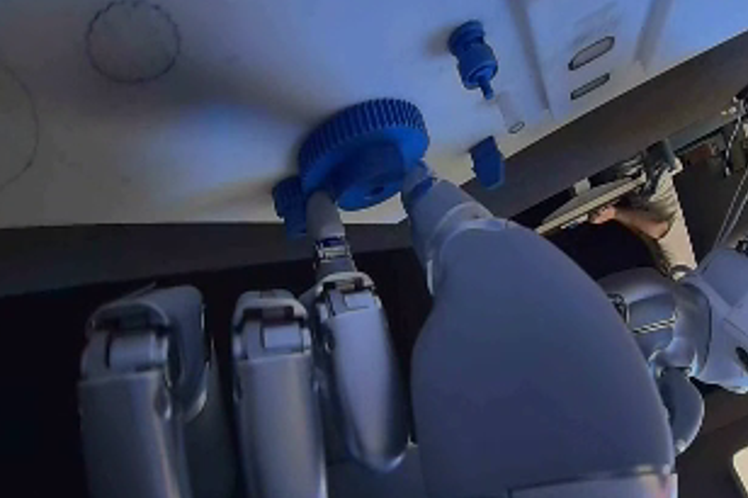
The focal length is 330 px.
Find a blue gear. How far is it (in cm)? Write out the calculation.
Location: (363, 156)
Edges: (300, 176), (426, 134)
Apparent size = sqrt((426 - 300)^2 + (176 - 134)^2) = 133 px
Real size ≈ 5.6 cm
Distance = focal length * real size / apparent size = 330 * 5.6 / 133 = 13.9 cm
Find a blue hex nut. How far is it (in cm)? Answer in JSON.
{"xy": [477, 59], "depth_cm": 10.1}
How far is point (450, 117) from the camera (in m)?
0.16
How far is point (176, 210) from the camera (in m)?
0.12
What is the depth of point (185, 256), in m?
0.19
